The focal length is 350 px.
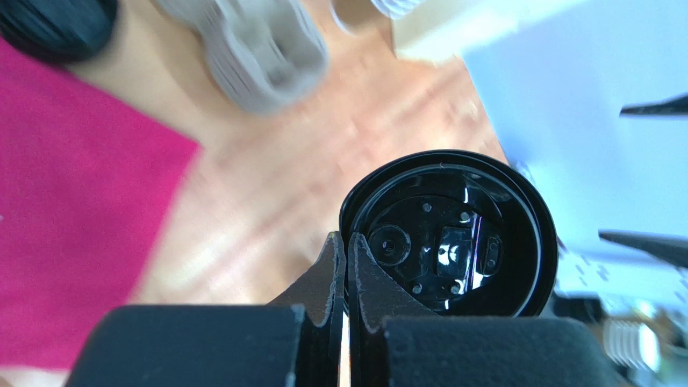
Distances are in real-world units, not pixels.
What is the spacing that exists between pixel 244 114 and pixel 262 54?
0.259ft

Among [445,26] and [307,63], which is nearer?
[307,63]

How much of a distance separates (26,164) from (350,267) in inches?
13.18

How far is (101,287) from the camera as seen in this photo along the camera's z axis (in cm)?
31.8

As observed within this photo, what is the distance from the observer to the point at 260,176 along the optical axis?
17.29 inches

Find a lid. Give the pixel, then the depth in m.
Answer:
[449, 233], 0.158 m

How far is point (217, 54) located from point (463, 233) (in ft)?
0.997

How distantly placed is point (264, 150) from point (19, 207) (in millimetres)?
238

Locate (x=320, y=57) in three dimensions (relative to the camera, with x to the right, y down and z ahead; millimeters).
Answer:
(-31, -155, 387)

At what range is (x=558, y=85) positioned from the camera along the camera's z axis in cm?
67.7

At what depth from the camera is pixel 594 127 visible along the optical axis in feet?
2.275

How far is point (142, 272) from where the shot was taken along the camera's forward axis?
0.342 metres

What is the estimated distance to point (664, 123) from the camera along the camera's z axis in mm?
622

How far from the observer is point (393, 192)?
0.508 feet

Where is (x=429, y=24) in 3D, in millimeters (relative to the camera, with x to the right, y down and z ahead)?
(123, -264, 534)

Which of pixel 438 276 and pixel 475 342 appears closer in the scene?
pixel 475 342

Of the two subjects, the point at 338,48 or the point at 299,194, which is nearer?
the point at 299,194

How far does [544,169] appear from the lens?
0.817 metres
